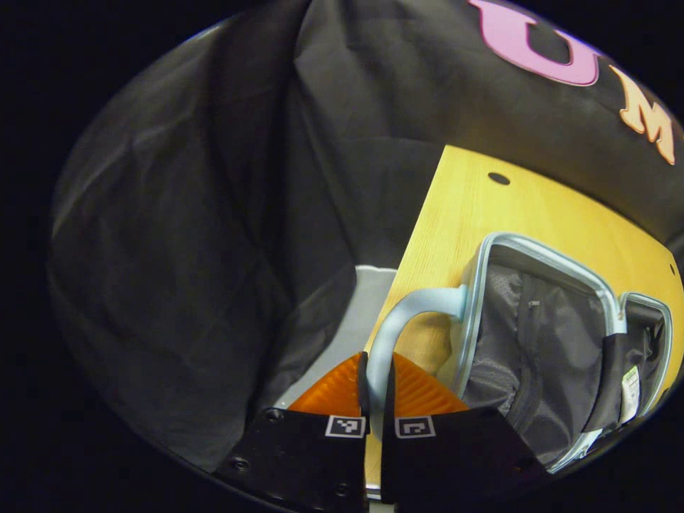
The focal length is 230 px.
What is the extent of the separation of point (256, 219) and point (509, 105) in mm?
630

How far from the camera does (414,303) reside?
0.145 meters

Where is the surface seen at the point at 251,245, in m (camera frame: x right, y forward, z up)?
(-0.196, 0.461, 0.027)

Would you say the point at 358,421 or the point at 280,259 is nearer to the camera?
the point at 358,421

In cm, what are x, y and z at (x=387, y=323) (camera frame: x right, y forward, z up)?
(2.8, 13.7, -4.8)

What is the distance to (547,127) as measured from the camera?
0.877 feet

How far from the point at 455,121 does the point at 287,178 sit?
17.37 inches

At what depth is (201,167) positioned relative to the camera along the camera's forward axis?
0.903 feet

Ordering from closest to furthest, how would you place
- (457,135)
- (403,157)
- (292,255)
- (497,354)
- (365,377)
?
(365,377)
(497,354)
(457,135)
(403,157)
(292,255)

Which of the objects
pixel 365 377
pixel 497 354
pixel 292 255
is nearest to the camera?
pixel 365 377

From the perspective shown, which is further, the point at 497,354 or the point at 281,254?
the point at 281,254

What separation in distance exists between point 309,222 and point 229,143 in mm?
389

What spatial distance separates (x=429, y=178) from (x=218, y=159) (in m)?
0.541

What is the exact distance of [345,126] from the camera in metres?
0.504

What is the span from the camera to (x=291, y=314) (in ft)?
2.505

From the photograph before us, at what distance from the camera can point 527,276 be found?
0.195 meters

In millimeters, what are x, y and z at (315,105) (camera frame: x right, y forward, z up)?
(-84, 444, 420)

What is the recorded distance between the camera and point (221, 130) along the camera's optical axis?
273 millimetres

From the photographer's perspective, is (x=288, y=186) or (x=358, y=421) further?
(x=288, y=186)

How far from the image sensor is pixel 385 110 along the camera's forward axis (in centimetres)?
44.8

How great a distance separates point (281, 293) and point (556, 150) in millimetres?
873

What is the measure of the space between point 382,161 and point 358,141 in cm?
9.6

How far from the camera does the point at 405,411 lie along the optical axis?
0.234 feet
